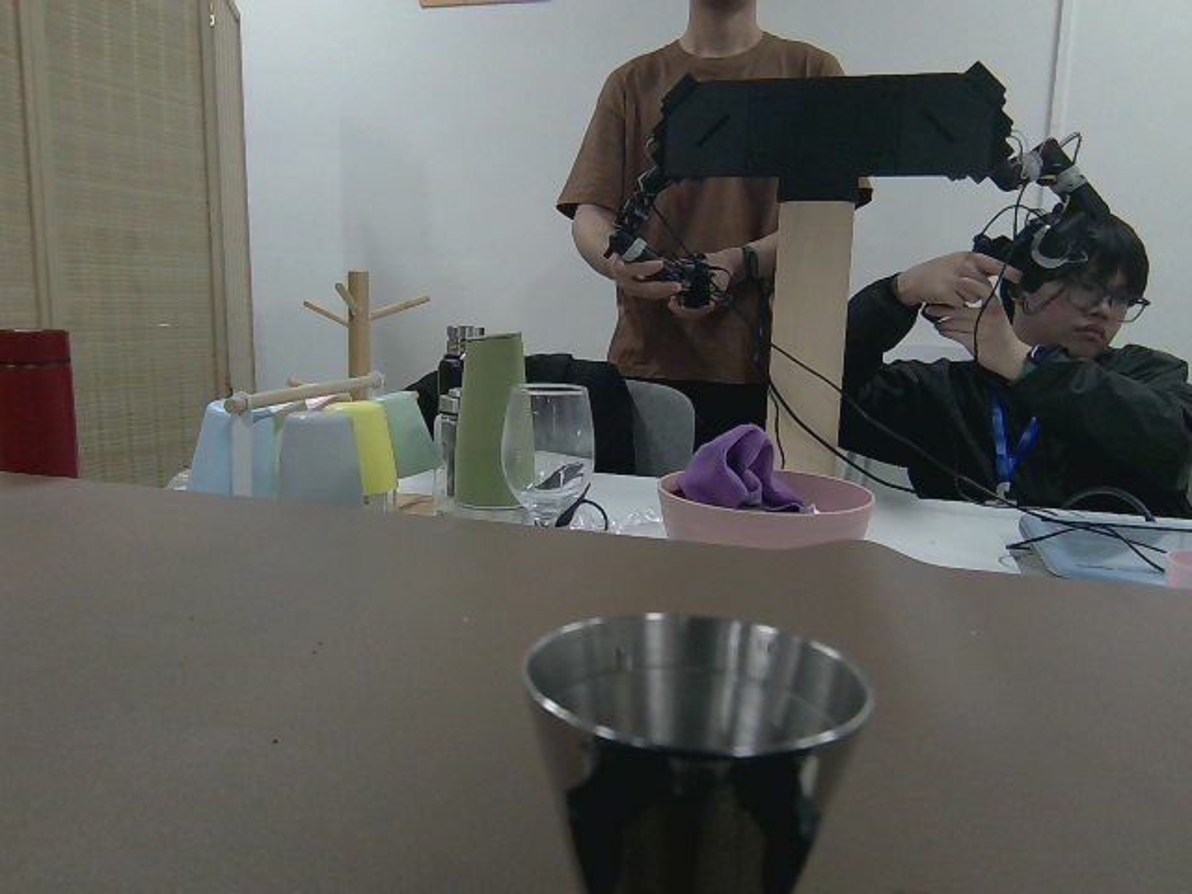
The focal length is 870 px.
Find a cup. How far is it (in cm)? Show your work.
Location: (704, 781)
Endpoints: (542, 753), (848, 753)
Apparent size = 848 − 542 = 306 px
Real size ≈ 3.8 cm
Distance from the camera = focal length × real size / apparent size = 870 × 3.8 / 306 = 10.8 cm
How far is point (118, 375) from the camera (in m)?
1.704
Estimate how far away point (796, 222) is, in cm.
112.1
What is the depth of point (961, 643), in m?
0.428
